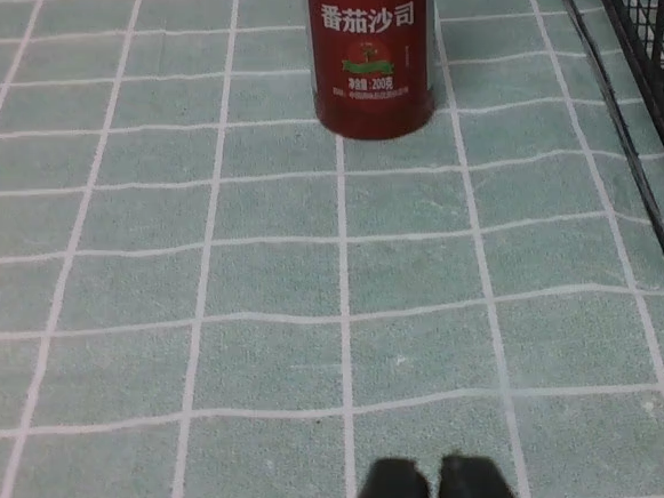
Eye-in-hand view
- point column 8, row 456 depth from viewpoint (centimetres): 30
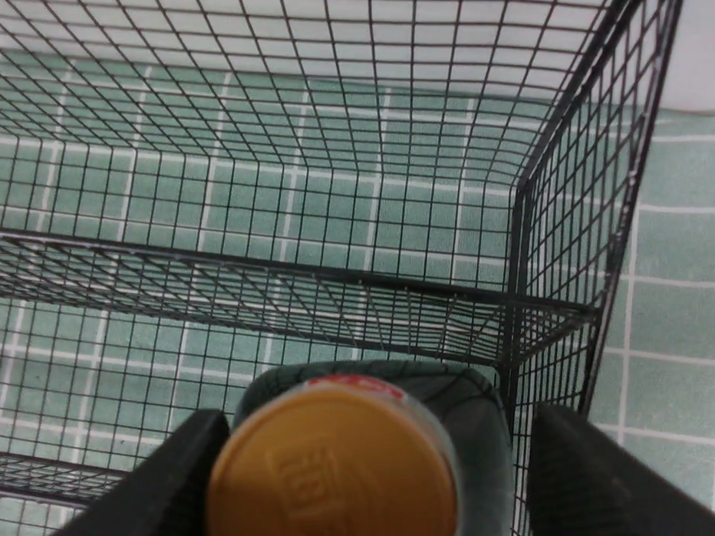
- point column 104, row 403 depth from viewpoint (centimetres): 40
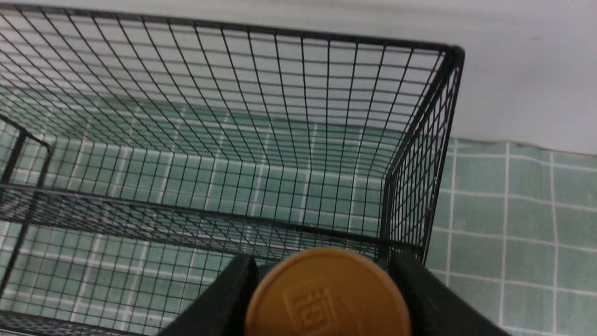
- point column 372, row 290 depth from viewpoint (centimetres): 8
